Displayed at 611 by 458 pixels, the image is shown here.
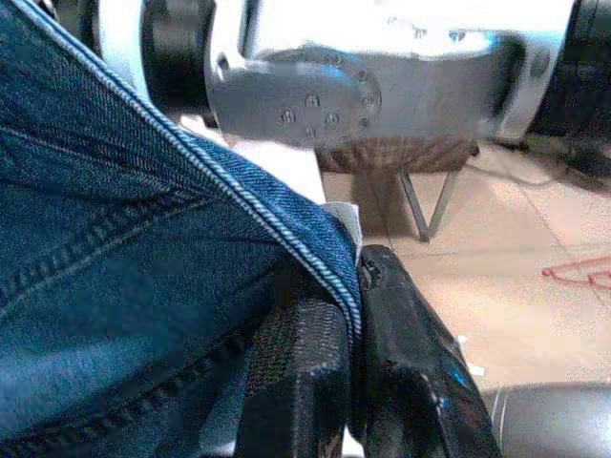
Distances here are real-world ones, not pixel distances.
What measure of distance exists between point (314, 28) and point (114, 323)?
11.5cm

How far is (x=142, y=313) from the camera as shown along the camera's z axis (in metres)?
0.120

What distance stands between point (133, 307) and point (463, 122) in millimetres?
137

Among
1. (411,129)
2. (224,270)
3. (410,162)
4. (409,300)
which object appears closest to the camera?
(409,300)

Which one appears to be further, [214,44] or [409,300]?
[214,44]

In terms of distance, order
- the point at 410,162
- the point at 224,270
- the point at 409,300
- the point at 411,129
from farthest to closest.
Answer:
the point at 410,162
the point at 411,129
the point at 224,270
the point at 409,300

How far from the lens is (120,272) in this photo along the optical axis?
120 millimetres

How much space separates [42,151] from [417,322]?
0.377ft

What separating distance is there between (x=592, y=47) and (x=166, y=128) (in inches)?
5.25

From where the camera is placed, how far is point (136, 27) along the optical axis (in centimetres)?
12.2

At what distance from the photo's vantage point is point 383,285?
7.0cm

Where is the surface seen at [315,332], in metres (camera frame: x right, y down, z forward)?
(0.001, 0.015, 0.062)

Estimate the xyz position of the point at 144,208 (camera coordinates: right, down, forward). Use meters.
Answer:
(-0.047, -0.008, 0.111)

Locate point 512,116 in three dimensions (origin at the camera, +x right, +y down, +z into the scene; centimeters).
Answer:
(7.5, -4.5, 14.3)

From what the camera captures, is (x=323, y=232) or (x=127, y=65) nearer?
(x=323, y=232)

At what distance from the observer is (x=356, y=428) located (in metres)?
0.066

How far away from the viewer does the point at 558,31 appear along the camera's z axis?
12.0 cm

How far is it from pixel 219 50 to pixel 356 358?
114 mm

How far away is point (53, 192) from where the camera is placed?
4.79 inches

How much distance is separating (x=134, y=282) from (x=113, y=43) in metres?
0.074

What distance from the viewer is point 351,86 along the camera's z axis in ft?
0.452

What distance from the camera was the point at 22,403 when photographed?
0.129 meters
